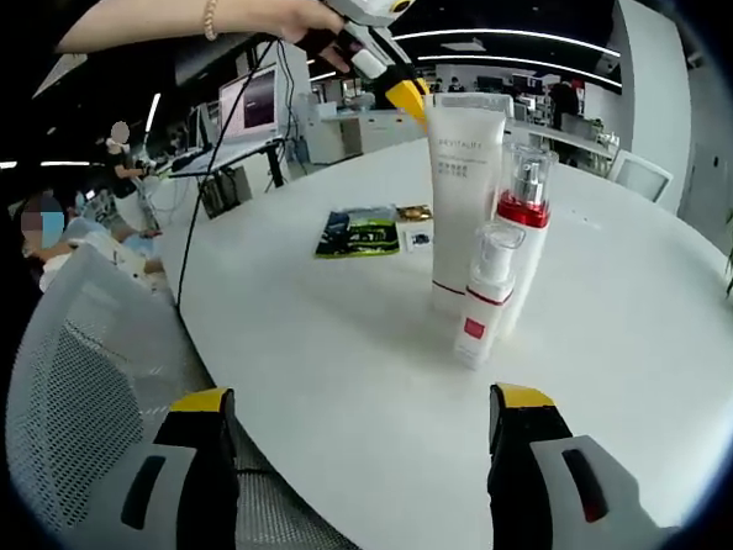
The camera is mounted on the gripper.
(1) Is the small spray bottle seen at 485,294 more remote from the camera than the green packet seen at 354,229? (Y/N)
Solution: N
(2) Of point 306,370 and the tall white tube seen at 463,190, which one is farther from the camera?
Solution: point 306,370
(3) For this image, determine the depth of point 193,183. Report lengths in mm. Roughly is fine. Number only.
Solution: 1359
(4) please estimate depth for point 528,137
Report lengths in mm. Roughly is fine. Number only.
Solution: 1713
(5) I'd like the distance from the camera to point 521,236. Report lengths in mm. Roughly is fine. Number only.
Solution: 131
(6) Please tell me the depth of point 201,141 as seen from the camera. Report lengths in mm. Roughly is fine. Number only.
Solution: 1084
